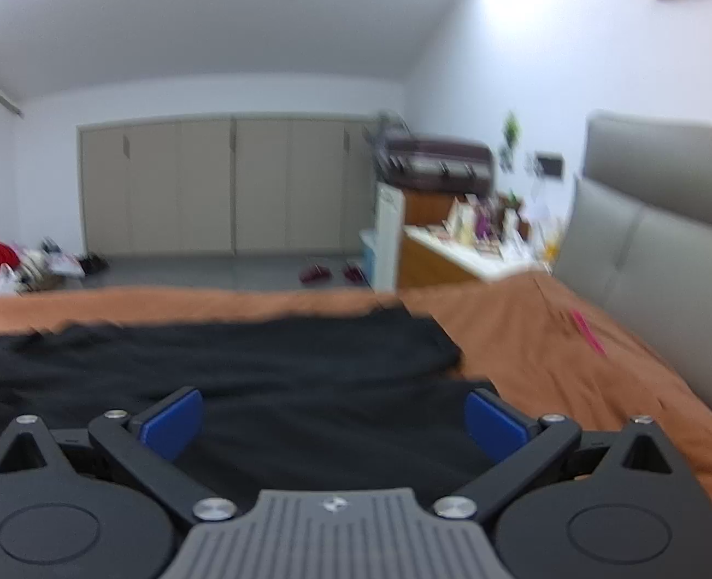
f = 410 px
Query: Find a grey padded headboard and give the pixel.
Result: (670, 232)
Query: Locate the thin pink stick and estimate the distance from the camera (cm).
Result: (588, 333), 59.8 cm
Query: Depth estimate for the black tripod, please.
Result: I don't see the black tripod anywhere in the frame.
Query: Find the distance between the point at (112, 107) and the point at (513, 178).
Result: The distance is about 279.4 cm.
